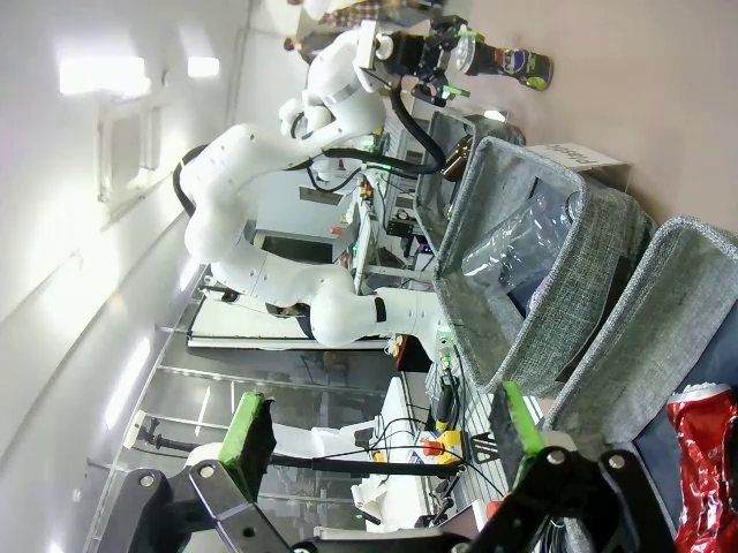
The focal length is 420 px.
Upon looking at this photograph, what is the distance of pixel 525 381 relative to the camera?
14.24 inches

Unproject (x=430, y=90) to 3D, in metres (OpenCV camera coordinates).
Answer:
(0.103, -0.326, 0.648)

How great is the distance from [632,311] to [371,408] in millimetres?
3903

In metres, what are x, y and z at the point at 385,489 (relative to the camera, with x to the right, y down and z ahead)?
(0.048, 0.612, 1.148)

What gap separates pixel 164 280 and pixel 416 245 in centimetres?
241.3

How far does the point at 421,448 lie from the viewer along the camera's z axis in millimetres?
996

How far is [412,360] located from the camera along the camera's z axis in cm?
240.8

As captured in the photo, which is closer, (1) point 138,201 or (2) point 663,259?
(2) point 663,259

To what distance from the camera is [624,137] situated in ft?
1.18

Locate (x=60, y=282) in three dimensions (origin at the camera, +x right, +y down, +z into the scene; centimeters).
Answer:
(-182.2, -0.7, 200.0)

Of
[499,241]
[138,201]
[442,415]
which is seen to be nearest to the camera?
[499,241]

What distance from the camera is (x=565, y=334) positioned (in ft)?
1.10

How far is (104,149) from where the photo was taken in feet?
7.39

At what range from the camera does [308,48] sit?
4.53m

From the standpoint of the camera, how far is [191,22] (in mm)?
2999

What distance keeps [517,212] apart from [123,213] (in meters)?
2.92

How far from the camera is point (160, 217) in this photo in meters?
3.32

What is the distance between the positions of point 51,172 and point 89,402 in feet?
5.25

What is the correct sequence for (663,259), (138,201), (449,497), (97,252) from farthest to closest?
(138,201), (97,252), (449,497), (663,259)

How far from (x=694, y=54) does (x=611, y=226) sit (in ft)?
0.62

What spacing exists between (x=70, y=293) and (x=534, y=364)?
2663 mm

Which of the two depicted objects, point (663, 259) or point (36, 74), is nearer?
point (663, 259)
